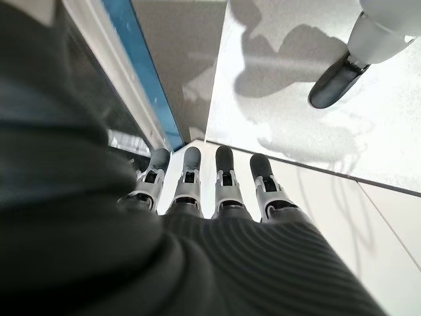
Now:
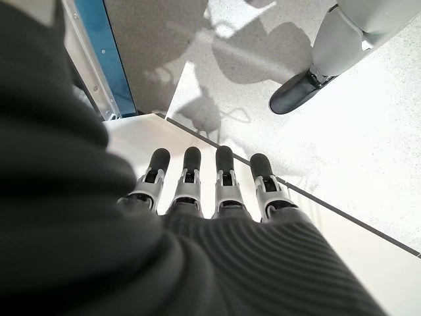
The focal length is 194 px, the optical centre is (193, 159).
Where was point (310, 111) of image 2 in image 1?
[355, 97]
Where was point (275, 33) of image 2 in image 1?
[296, 34]
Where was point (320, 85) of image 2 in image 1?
[362, 70]
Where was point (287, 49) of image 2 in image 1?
[315, 44]
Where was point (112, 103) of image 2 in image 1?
[164, 142]
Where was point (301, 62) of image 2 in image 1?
[333, 52]
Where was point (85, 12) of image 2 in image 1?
[138, 74]
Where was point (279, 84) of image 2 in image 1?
[315, 79]
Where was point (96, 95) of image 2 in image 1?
[151, 138]
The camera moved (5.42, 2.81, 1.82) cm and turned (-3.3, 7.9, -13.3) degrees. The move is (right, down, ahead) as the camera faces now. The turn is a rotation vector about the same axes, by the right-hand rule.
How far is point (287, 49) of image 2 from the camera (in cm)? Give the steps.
Same point in image 1: (315, 44)
Lens distortion: small
With the camera's turn undone = (315, 44) rotated by (3.3, -7.9, 13.3) degrees = (306, 66)
Shift in x = 306 − 287 = 19 px
Pixels from centre = 306 − 193 = 113 px
Depth = (focal length × move right − pixels from centre × move ahead) ÷ shift = (194 × 5.42 − 113 × 1.82) ÷ 19 = (1051.48 − 205.66) ÷ 19 = 845.82 ÷ 19 = 44.5 cm
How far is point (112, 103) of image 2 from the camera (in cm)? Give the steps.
Same point in image 1: (164, 142)
Lens distortion: small
With the camera's turn undone = (164, 142) rotated by (3.3, -7.9, 13.3) degrees = (142, 120)
Shift in x = 142 − 112 = 30 px
Pixels from centre = 142 − 193 = -51 px
Depth = (focal length × move right − pixels from centre × move ahead) ÷ shift = (194 × 5.42 − (-51) × 1.82) ÷ 30 = (1051.48 − (-92.82)) ÷ 30 = 1144.3 ÷ 30 = 38.1 cm
